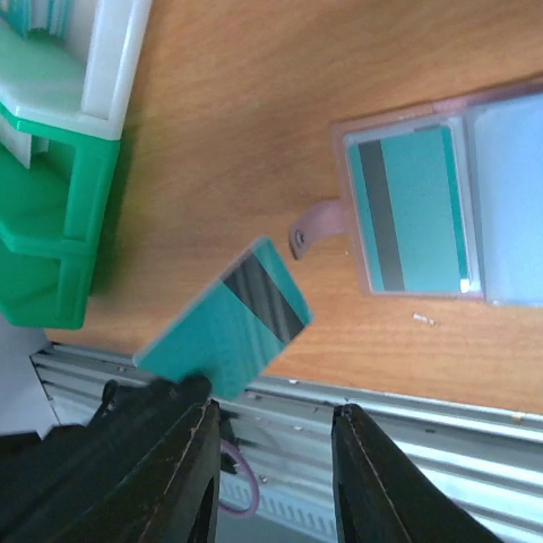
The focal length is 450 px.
Comparing how far the teal credit card at pixel (x=251, y=311) and the green compartment tray are from the camera, the nearer is the teal credit card.
